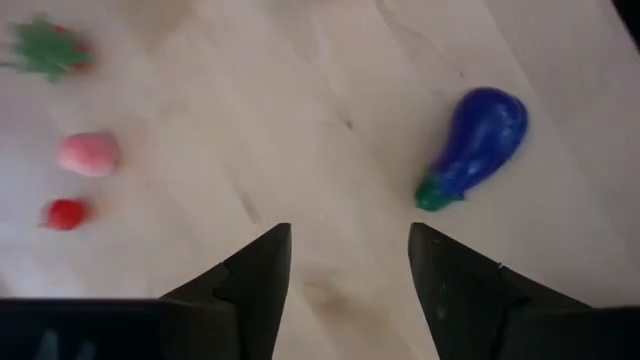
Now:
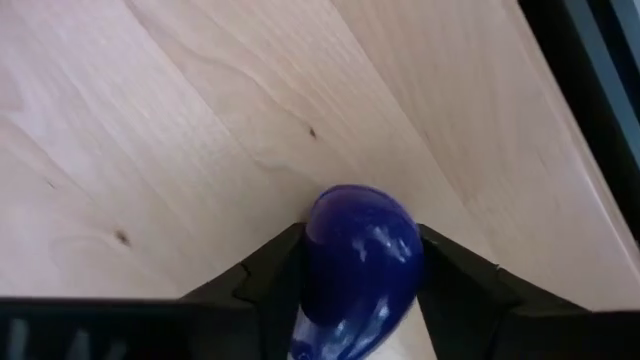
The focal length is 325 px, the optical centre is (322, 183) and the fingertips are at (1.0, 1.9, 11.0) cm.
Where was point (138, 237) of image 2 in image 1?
[357, 125]
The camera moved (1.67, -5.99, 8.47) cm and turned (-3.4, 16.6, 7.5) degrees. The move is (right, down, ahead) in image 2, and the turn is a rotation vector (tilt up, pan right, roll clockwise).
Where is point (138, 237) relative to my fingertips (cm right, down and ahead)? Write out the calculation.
In image 1: (357, 125)
Lens distortion: small
With the camera's turn undone = (357, 125) rotated by (3.4, -16.6, -7.5) degrees = (253, 106)
Disparity in y = 106 - 237 = -131 px
Pixels from centre = 106 - 183 = -77 px
Depth = (focal length × move down - pixels from centre × move ahead) / disparity = (325 × (-5.99) - (-77) × 8.47) / (-131) = (-1946.75 - (-652.19)) / (-131) = -1294.56 / (-131) = 9.9 cm
Right of the camera = (x - centre x) × depth / focal length = (138 - 322) × 9.9 / 325 = -5.6 cm
Down from the camera = (y - centre y) × depth / focal length = (237 - 183) × 9.9 / 325 = 1.6 cm
From the fingertips = (right, down, depth) - fingertips = (-5.6, 1.6, 9.9) - (1.0, 1.9, 11.0) = (-6.6, -0.3, -1.1) cm
Between the fingers? no
